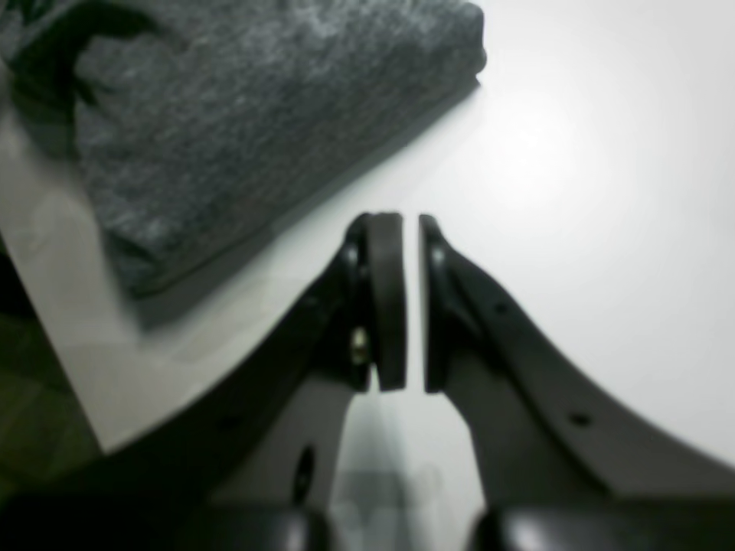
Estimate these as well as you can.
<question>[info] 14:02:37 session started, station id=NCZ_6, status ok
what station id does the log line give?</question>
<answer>NCZ_6</answer>
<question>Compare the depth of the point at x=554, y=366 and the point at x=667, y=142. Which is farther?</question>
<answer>the point at x=667, y=142</answer>
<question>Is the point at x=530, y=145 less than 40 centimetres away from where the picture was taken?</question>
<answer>yes</answer>
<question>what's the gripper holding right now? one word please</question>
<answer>nothing</answer>
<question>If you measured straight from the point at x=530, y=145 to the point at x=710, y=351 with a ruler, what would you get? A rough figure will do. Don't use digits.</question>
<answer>eleven centimetres</answer>
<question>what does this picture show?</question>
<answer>a dark gripper with its jaws nearly closed is over a pale, smooth surface, with a piece of dark grey fabric lying at the upper left.</answer>
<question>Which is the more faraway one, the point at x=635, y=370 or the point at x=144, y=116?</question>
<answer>the point at x=144, y=116</answer>
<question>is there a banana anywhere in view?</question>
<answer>no, there's no banana in view.</answer>
